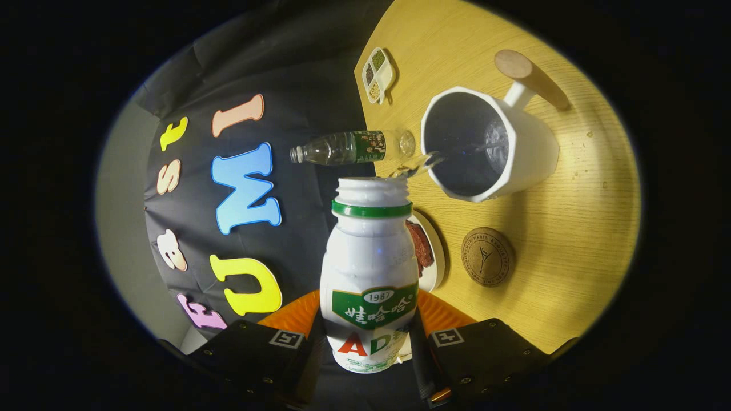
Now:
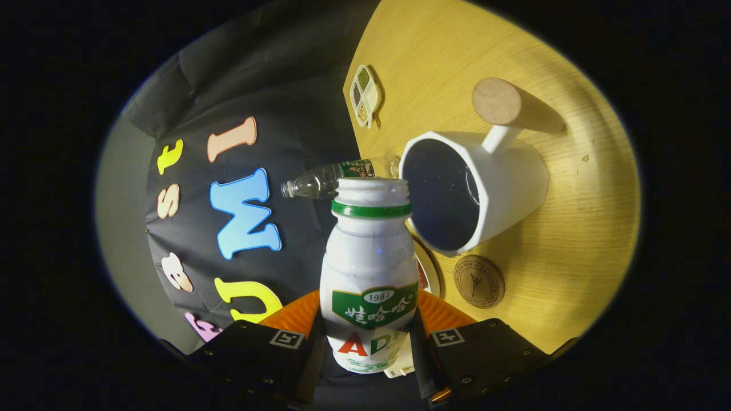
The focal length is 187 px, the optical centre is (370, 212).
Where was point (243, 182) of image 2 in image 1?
[246, 156]
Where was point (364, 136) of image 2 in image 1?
[374, 113]
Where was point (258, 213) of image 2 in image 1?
[260, 186]
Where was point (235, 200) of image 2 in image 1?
[237, 174]
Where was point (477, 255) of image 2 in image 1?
[488, 227]
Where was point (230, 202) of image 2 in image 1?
[232, 176]
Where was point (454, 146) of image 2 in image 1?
[483, 97]
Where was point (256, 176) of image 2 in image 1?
[260, 150]
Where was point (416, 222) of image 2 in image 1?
[436, 173]
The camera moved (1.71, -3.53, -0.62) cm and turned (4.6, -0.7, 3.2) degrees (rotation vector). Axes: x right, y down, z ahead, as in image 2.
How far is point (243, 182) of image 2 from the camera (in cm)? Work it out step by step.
Same point in image 1: (246, 156)
Lens distortion: too large to triangulate
Depth ≈ 57.8 cm
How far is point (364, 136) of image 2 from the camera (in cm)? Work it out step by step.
Same point in image 1: (374, 113)
Lens distortion: too large to triangulate
Depth ≈ 50.3 cm
